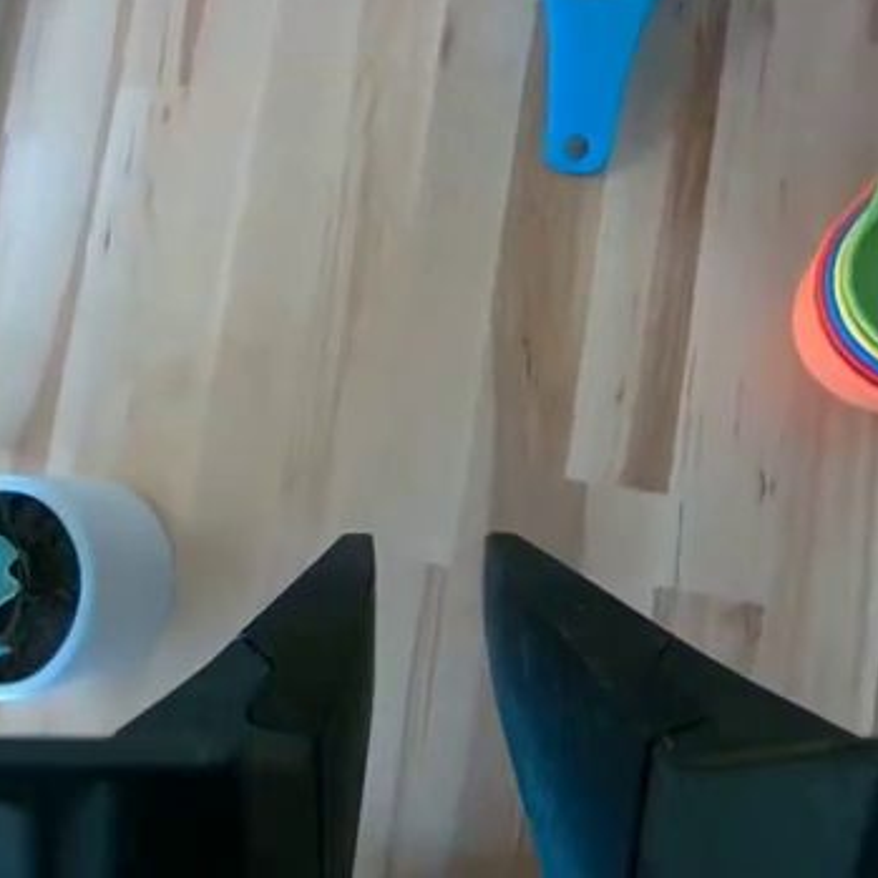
If the handle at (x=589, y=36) were nudged toward the picture's centre line, which way would it travel, left or right?
left

Turning the photo 90 degrees so its left edge becomes the bottom, would the handle be below or above the gripper?
above

